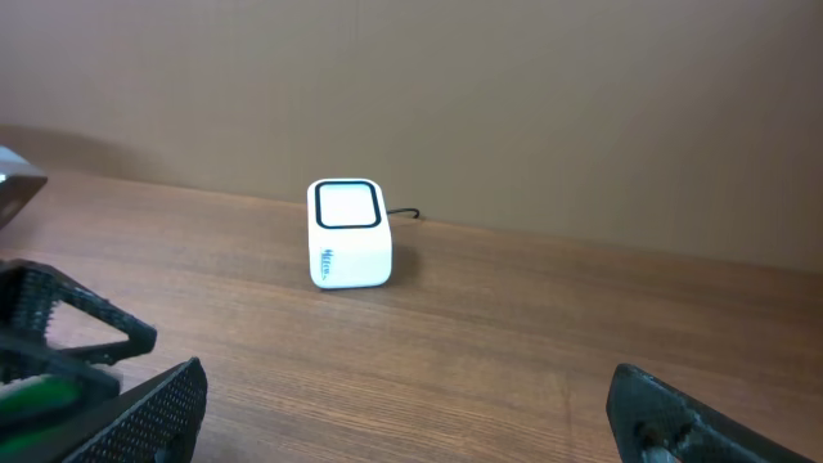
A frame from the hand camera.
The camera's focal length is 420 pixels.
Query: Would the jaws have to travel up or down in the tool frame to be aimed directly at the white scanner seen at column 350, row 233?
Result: Down.
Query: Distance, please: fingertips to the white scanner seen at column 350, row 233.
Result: 36.0 cm.
